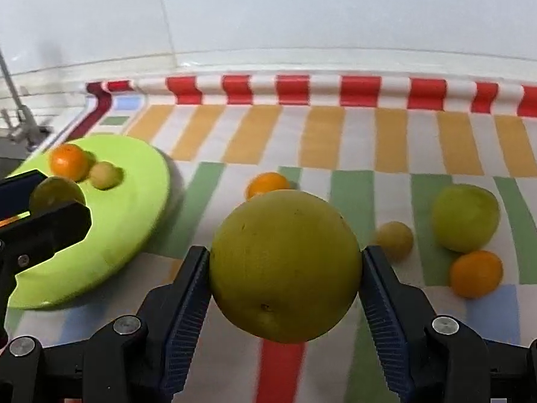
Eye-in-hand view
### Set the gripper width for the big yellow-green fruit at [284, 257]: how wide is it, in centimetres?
I'd put it at 4.6 centimetres.

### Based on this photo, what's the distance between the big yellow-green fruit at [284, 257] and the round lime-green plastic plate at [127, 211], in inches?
Looks like 9.5 inches.

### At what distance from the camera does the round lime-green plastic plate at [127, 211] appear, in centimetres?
Somewhere near 29.8 centimetres.

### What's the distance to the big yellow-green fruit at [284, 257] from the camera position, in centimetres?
The camera is 10.0 centimetres from the big yellow-green fruit at [284, 257].

